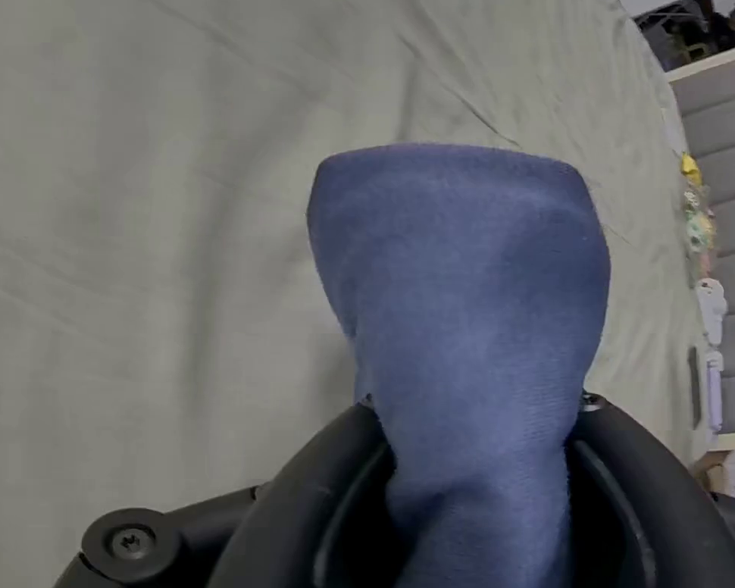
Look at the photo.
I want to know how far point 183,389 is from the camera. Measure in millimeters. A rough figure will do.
175 millimetres.
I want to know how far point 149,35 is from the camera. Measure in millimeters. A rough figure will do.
165 millimetres.
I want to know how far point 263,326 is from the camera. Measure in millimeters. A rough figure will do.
200 millimetres.
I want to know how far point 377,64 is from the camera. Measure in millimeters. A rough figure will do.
255 millimetres.
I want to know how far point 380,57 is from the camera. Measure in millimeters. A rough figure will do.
256 millimetres.
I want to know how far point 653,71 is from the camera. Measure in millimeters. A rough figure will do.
920 millimetres.
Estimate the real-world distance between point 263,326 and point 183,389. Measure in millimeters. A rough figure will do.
47 millimetres.
